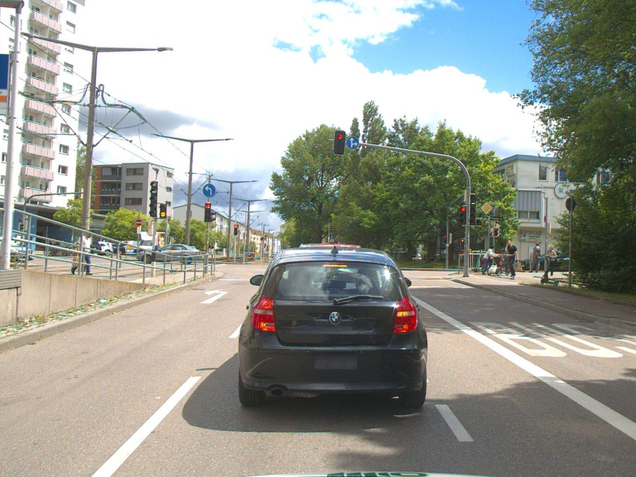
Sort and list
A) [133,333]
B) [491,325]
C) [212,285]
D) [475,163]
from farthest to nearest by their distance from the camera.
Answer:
[475,163]
[212,285]
[491,325]
[133,333]

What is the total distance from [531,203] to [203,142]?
31.6m

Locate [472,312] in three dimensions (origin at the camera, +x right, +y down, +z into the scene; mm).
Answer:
(3501, 1598, 14404)

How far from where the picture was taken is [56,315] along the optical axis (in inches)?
450

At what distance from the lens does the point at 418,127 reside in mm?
68901

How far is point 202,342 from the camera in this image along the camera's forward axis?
9.53 m

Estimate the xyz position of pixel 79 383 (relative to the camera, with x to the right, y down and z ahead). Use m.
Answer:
(-2.50, 1.45, 6.85)

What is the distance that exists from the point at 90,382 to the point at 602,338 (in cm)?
806

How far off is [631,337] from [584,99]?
746 centimetres

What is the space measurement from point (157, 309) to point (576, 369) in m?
9.08

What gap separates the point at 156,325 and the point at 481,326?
5.93 m

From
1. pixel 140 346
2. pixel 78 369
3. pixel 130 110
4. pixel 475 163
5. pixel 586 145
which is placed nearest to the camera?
pixel 78 369

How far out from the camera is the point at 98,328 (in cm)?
1102

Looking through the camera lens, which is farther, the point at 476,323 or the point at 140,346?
the point at 476,323

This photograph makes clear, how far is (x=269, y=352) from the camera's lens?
5.34 m

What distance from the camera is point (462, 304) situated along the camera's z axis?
1633 cm

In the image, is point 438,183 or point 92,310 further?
point 438,183

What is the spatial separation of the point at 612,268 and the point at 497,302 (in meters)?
5.96

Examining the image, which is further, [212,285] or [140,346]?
[212,285]

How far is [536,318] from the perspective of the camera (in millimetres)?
13384

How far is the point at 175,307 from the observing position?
14557 millimetres

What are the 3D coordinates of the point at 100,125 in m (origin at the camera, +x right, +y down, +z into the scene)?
(-8.19, -4.08, 24.54)

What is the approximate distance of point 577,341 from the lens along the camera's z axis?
1017 centimetres
